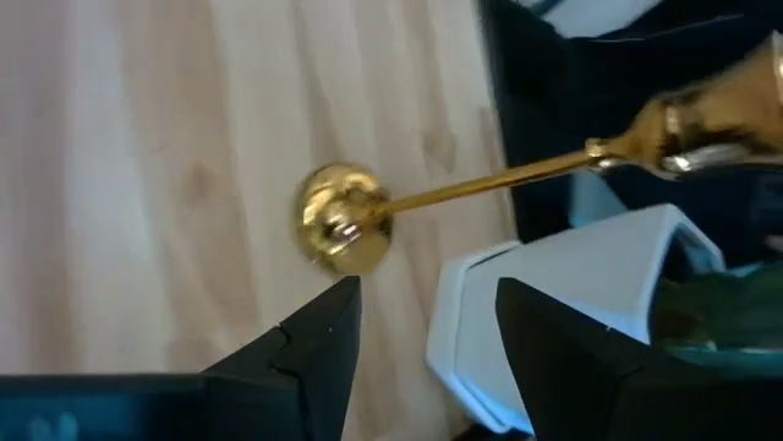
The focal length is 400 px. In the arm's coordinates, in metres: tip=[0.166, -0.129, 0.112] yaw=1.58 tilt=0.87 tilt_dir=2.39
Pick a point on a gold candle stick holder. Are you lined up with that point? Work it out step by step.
Gold candle stick holder: pixel (707, 126)
Spot straight below the gripper: (270, 306)
Offset right in the image: about 0.037 m
Offset up in the image: about 0.039 m
Image right, in the arm's axes = (cos(yaw), sin(yaw)) = (cos(1.58), sin(1.58)) = (-0.009, 1.000)
Image up, in the arm's axes = (-sin(yaw), cos(yaw)) = (-1.000, -0.009)
Move = offset right * image right + offset up * image up = 0.037 * (-0.009, 1.000) + 0.039 * (-1.000, -0.009) = (-0.039, 0.037) m
Goal = tip + move = (0.166, -0.129) + (-0.039, 0.037) = (0.127, -0.092) m
Length of the move = sqrt((-0.039)^2 + 0.037^2) = 0.054 m
Lined up (within 0.02 m)? 0.054 >= 0.02, so no
